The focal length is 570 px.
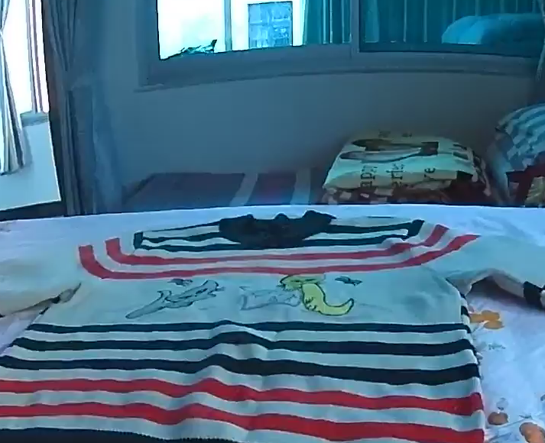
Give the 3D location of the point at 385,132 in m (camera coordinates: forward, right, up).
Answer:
(2.114, 0.414, 0.345)

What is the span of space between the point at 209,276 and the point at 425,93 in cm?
169.8

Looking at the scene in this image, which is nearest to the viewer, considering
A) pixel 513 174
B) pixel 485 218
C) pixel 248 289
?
pixel 248 289

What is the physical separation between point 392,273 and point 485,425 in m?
0.26

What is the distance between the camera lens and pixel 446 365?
0.42 metres

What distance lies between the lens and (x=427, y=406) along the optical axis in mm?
376

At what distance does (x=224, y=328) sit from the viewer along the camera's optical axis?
50.4 cm

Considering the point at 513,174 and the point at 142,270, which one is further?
the point at 513,174

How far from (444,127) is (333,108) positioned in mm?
432

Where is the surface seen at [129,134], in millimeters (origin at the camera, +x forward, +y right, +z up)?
(2273, -589, 369)

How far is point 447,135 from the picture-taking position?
2.13 meters

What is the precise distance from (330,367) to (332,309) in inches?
3.92

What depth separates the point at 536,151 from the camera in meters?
1.60

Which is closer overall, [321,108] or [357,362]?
[357,362]

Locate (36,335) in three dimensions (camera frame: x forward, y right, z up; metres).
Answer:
(0.529, -0.240, -0.101)

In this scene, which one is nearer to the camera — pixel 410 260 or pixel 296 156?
pixel 410 260

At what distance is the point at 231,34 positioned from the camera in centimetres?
272.2

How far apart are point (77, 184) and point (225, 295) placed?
1.83 m

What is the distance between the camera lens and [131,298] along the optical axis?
60.0 centimetres

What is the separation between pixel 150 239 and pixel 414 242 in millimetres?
352

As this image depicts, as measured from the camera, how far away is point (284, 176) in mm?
2141

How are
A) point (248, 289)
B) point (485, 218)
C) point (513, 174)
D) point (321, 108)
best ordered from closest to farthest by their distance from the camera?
point (248, 289) → point (485, 218) → point (513, 174) → point (321, 108)

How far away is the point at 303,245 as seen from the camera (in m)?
0.70
